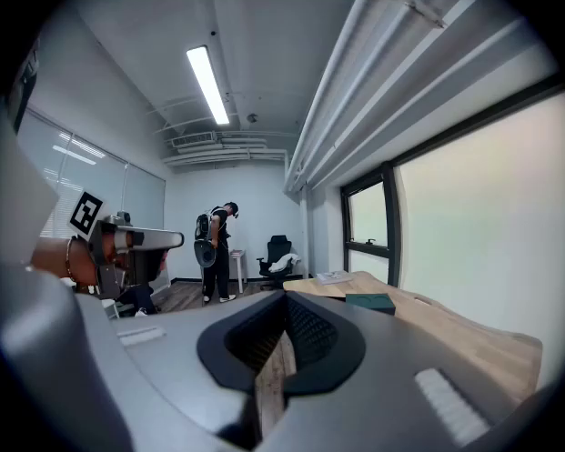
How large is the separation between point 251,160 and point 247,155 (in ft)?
1.239

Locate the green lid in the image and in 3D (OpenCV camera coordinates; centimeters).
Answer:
(371, 302), at (44.8, 38.9, 56.9)

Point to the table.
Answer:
(448, 331)

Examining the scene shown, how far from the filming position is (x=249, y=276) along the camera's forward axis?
294.9cm

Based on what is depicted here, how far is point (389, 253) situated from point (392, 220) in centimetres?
31.8

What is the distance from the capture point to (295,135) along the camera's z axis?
2.504 metres

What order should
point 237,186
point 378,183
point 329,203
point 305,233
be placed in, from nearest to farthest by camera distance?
point 378,183, point 329,203, point 305,233, point 237,186

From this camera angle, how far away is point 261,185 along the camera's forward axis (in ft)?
9.907

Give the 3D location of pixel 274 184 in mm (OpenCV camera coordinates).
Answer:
(-188, -950, 3043)

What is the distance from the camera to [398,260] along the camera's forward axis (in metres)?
1.038

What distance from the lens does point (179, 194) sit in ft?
9.278

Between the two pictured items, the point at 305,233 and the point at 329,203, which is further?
the point at 305,233

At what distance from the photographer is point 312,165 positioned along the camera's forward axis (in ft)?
5.489

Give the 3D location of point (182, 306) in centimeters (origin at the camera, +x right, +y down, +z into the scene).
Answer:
(-160.9, 129.5, 175.0)

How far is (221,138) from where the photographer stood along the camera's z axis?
2446 mm

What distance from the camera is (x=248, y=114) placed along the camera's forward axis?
2.034 m

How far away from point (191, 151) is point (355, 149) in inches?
117.26

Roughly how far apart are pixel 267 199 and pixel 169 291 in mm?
2876

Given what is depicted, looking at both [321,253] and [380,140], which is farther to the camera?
[321,253]
